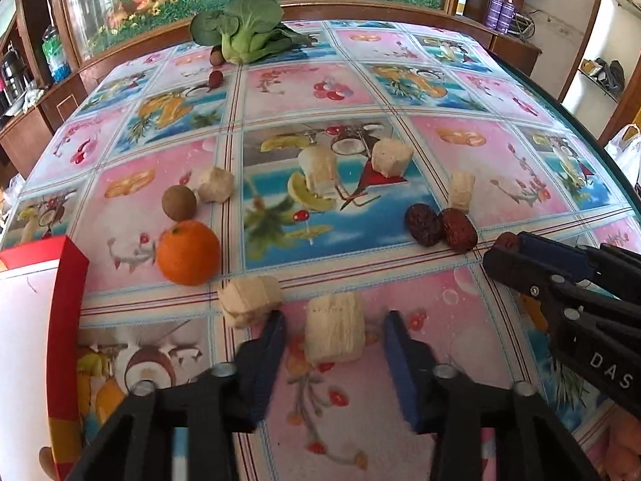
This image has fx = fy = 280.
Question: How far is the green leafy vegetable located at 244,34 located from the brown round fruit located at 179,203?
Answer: 27.1 cm.

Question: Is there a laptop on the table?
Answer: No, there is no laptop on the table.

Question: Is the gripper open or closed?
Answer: It is open.

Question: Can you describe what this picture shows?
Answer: A black two-fingered gripper reaches over a table with a colourful patterned cloth, where pale chunks, an orange fruit, dark wrinkled fruits and a leafy green vegetable are scattered.

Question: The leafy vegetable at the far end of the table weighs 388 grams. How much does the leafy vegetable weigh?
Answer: It weighs 388 grams.

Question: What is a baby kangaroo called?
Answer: A joey.

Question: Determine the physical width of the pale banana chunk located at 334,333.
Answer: 2.5 cm.

